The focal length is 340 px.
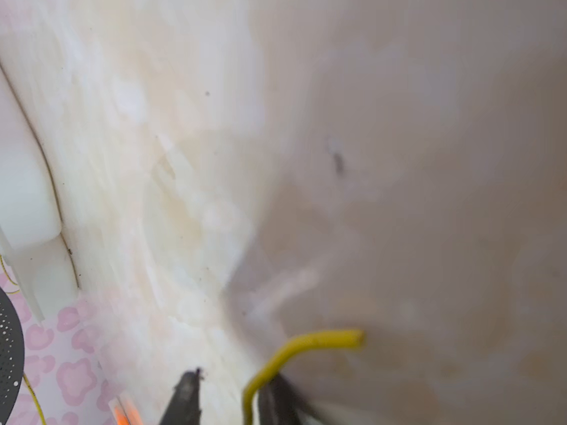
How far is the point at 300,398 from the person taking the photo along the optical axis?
0.091 metres

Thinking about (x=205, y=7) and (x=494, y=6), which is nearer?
(x=494, y=6)

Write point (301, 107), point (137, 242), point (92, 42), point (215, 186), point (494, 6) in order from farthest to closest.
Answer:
point (137, 242) > point (92, 42) > point (215, 186) > point (301, 107) > point (494, 6)

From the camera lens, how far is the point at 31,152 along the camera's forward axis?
278 mm

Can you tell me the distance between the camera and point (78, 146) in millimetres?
181

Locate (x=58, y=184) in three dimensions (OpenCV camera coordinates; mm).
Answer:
(-217, -25, 292)

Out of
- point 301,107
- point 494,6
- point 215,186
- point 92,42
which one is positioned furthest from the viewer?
point 92,42

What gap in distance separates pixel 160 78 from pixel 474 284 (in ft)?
0.266

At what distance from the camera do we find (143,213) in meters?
0.135

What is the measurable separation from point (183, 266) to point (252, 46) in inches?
3.27

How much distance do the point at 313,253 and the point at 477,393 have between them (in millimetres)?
31

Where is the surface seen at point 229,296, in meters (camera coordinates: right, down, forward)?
(-0.017, 0.024, 0.102)

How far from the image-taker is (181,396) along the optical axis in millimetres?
80

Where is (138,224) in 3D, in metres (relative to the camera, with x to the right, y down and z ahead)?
(-0.067, 0.005, 0.145)

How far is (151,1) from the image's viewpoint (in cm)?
7.6

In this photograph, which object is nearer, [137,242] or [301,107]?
[301,107]

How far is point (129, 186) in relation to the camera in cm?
13.6

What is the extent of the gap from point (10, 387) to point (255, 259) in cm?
32.2

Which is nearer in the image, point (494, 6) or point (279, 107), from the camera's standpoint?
point (494, 6)

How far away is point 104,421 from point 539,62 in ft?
2.956

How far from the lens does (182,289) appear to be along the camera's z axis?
0.130m

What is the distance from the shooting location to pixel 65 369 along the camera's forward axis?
2.303 feet
